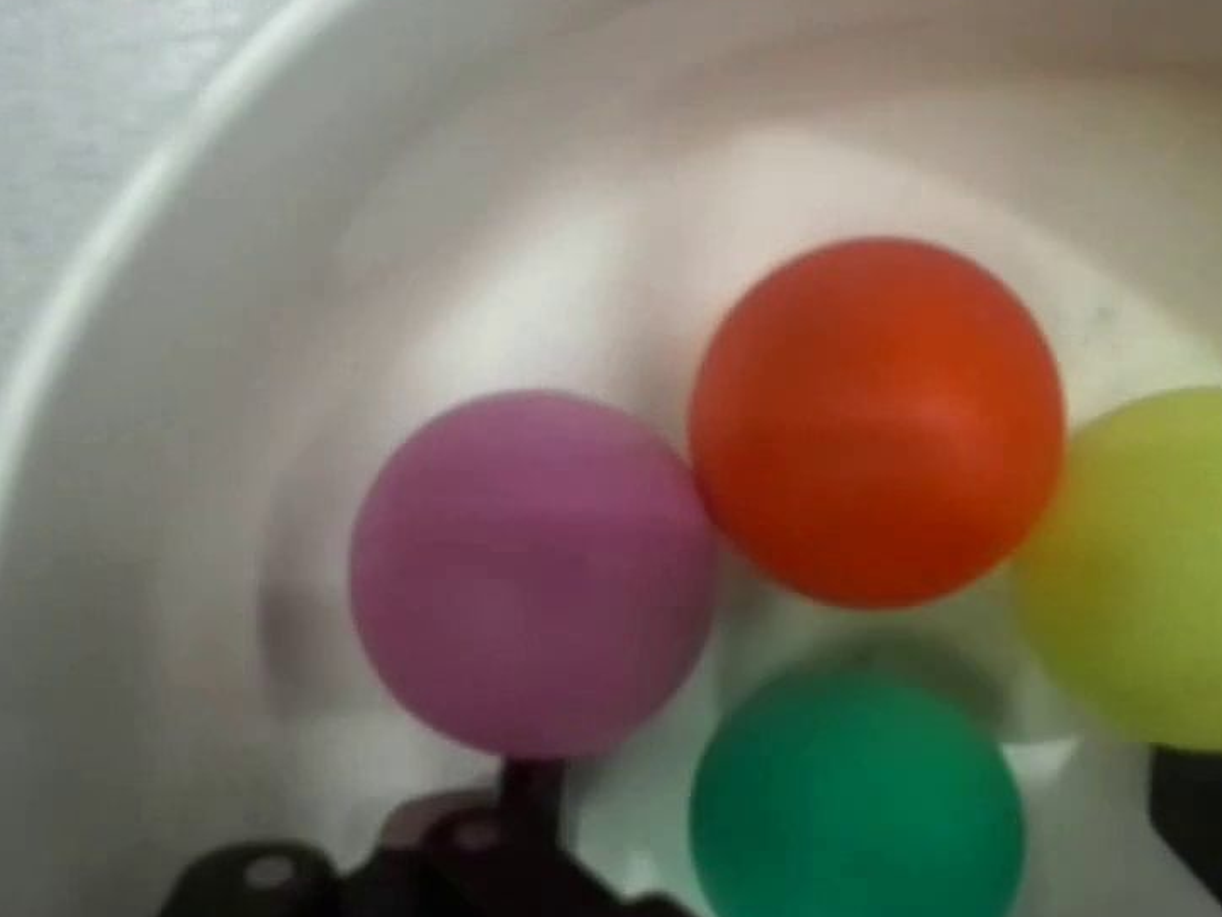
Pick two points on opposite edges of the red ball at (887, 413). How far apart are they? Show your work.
Actual size ~ 3.8 cm
Opposite edges: (745, 556), (1011, 290)
Size in the image = sqrt((1011 - 745)**2 + (556 - 290)**2) = 376 px
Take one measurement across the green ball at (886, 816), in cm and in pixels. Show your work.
Actual size ~ 3.9 cm
Opposite edges: (692, 863), (1017, 786)
Size in the image = sqrt((1017 - 692)**2 + (863 - 786)**2) = 334 px
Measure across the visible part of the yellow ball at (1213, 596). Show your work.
Actual size ~ 3.9 cm
Opposite edges: (1213, 388), (1213, 751)
Size in the image = 751 - 388 = 363 px
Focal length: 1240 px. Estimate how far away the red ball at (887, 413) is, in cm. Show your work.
Distance = focal length * actual size / size in the image = 1240 * 3.8 / 376 = 12.5 cm
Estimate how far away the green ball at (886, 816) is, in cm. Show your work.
Distance = focal length * actual size / size in the image = 1240 * 3.9 / 334 = 14.5 cm
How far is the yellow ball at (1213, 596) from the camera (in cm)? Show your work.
Distance = focal length * actual size / size in the image = 1240 * 3.9 / 363 = 13.3 cm
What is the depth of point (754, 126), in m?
0.142
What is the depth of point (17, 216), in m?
0.161
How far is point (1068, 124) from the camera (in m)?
0.135
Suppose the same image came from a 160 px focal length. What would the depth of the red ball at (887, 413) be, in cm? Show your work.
Distance = focal length * actual size / size in the image = 160 * 3.8 / 376 = 1.6 cm
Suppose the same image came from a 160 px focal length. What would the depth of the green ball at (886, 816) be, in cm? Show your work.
Distance = focal length * actual size / size in the image = 160 * 3.9 / 334 = 1.9 cm
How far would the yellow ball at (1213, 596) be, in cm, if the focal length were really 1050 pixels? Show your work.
Distance = focal length * actual size / size in the image = 1050 * 3.9 / 363 = 11.3 cm
